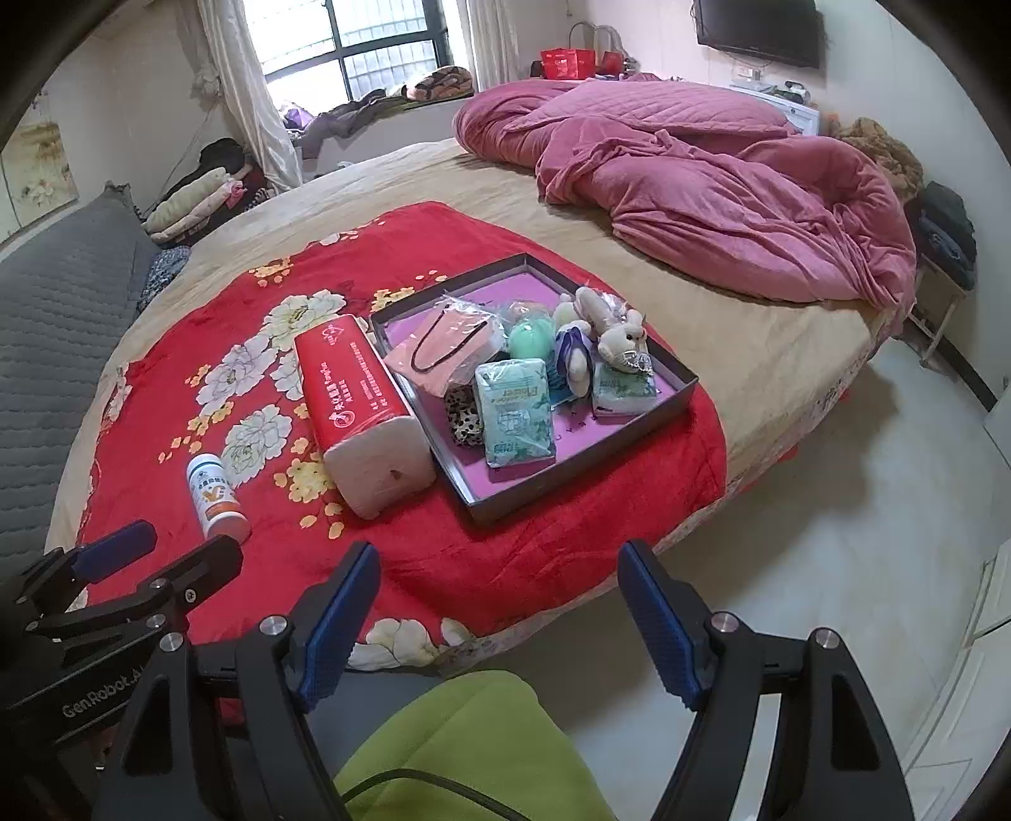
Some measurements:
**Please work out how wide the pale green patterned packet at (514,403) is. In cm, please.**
Around 5.2cm, I'd say.

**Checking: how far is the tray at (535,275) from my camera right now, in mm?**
Looks like 483mm.

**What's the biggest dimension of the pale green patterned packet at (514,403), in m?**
close to 0.079m

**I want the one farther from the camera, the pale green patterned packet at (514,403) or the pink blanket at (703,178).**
The pink blanket is the more distant one.

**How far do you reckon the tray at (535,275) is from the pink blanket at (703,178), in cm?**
Close to 30.7cm.

